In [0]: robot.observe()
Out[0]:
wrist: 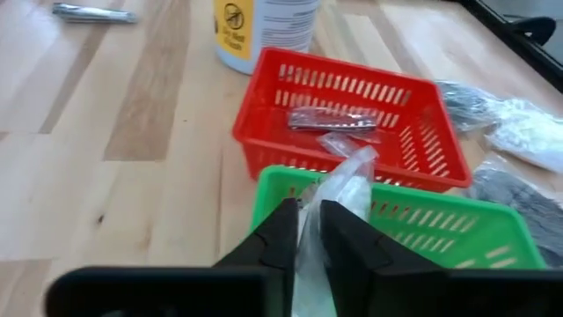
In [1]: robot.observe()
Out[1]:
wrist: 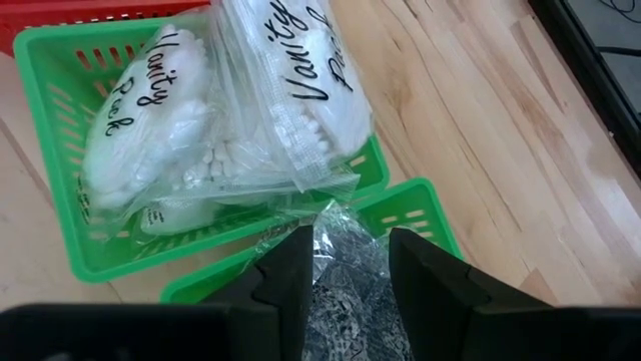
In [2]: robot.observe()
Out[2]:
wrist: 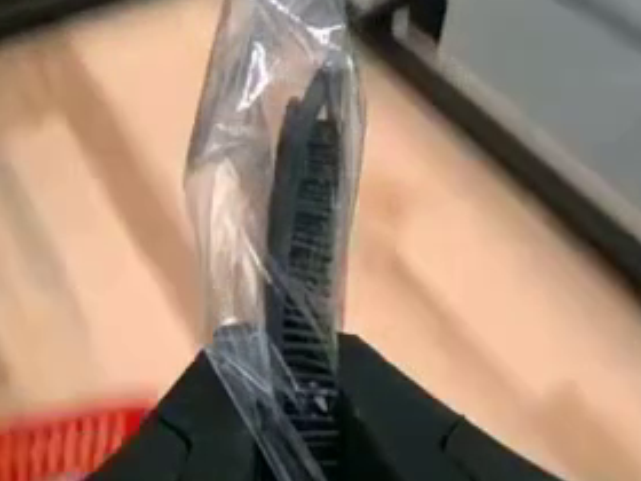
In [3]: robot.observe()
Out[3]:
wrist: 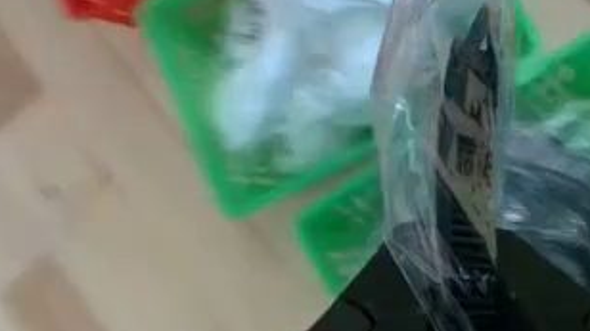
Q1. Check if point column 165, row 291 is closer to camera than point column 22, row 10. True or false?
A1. true

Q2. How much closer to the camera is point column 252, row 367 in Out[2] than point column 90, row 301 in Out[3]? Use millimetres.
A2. 261 mm

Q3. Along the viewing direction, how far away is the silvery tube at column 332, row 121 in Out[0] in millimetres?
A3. 262 mm

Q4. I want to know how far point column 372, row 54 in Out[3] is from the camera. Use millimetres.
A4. 248 mm

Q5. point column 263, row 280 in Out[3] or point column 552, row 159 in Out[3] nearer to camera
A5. point column 552, row 159 in Out[3]

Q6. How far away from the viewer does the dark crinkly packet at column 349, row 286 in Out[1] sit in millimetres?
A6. 149 mm

